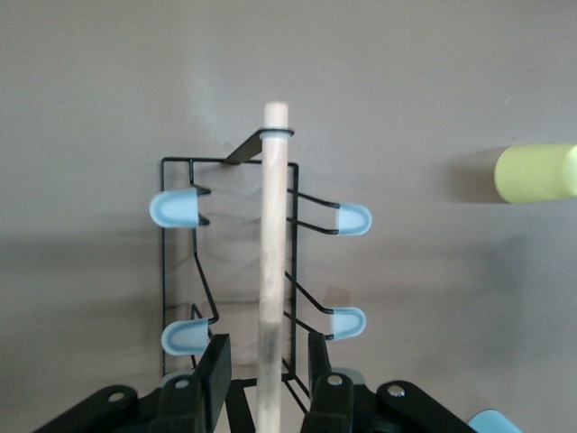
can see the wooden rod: yes
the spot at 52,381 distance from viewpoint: 0.316 m
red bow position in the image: can't see any red bow
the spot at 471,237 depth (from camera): 0.436 m
